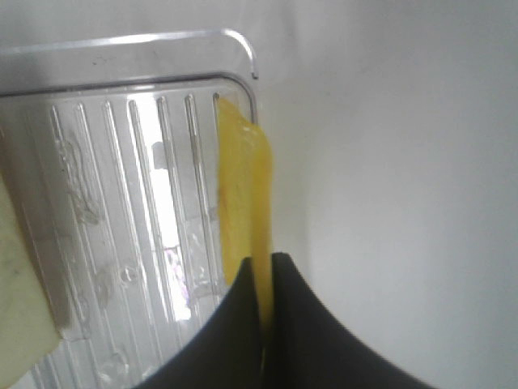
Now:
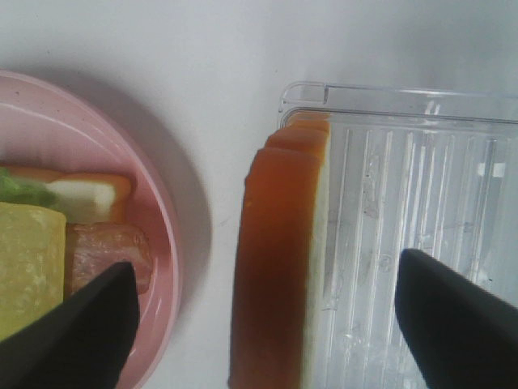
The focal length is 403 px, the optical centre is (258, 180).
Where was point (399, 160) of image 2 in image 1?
[103, 141]
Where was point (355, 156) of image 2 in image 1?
[44, 145]
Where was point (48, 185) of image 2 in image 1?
out of view
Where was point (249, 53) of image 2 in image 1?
out of view
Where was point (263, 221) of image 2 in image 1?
moved
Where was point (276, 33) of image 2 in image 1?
out of view
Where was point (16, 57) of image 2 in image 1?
out of view
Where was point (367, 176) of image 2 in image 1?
[70, 169]
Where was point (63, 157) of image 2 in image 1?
out of view
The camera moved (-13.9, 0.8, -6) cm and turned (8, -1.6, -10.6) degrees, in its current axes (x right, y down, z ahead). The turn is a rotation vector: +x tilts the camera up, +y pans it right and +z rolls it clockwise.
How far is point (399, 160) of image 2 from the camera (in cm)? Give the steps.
Match in image 1: (103, 141)
Lens distortion: small
With the camera's turn undone = (103, 141) rotated by (-8, 1.6, 10.6) degrees = (121, 171)
Shift in x = 121 − 399 = -278 px
Pixels from centre = 121 − 258 = -137 px
Depth = (focal length × move right − pixels from centre × move ahead) / shift = (403 × (-13.9) − (-137) × (-6)) / (-278) = (-5601.7 − 822) / (-278) = -6423.7 / (-278) = 23.1 cm
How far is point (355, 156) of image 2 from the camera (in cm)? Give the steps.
Match in image 1: (44, 145)
Lens distortion: small
With the camera's turn undone = (44, 145) rotated by (-8, 1.6, 10.6) degrees = (65, 164)
Shift in x = 65 − 355 = -290 px
Pixels from centre = 65 − 258 = -193 px
Depth = (focal length × move right − pixels from centre × move ahead) / shift = (403 × (-13.9) − (-193) × (-6)) / (-290) = (-5601.7 − 1158) / (-290) = -6759.7 / (-290) = 23.3 cm
